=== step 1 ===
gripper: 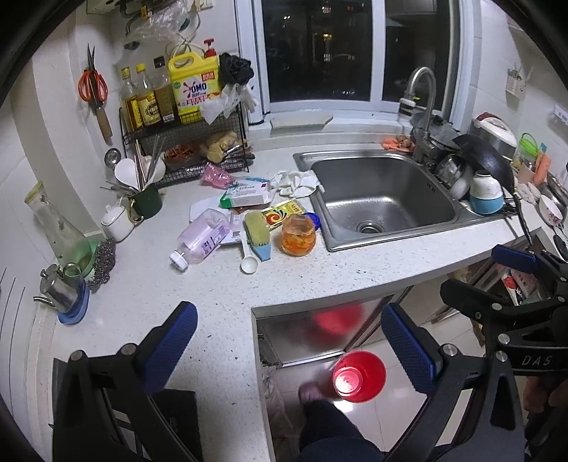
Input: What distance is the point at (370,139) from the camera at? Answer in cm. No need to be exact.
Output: About 69 centimetres
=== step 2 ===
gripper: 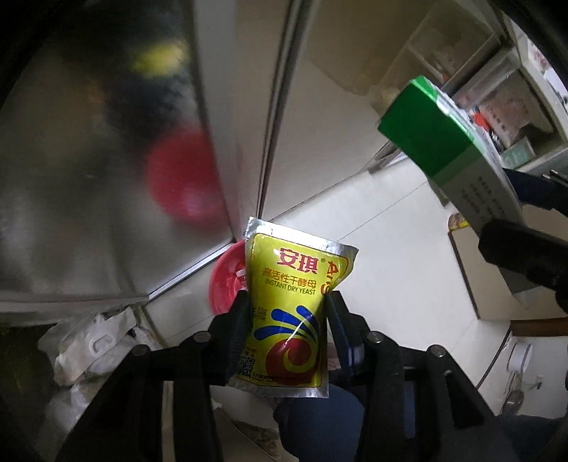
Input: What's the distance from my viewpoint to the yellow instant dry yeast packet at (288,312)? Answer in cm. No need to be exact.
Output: About 10 centimetres
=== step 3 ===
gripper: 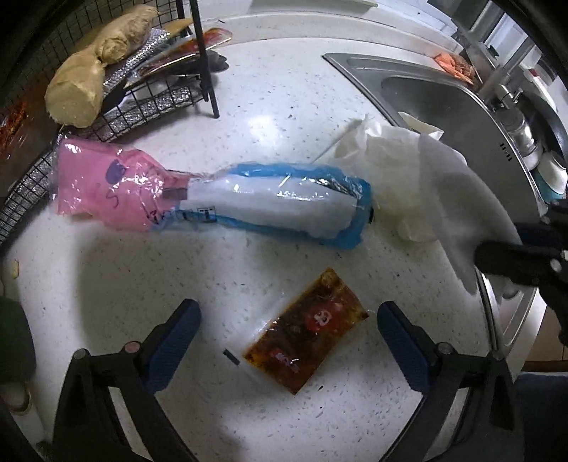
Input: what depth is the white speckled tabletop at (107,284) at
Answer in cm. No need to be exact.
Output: About 10 centimetres
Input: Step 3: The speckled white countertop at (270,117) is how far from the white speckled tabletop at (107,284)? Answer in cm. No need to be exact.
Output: About 16 centimetres
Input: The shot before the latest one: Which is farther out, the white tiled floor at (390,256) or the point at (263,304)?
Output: The white tiled floor at (390,256)
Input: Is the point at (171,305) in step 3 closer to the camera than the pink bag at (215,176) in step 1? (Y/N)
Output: Y
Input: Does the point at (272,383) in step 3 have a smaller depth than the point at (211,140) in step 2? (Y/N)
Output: Y
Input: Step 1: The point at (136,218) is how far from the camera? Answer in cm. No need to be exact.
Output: About 45 centimetres
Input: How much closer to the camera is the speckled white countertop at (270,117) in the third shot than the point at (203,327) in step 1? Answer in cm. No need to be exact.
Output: 15 centimetres
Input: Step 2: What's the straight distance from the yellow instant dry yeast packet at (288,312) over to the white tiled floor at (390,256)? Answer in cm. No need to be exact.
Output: About 67 centimetres
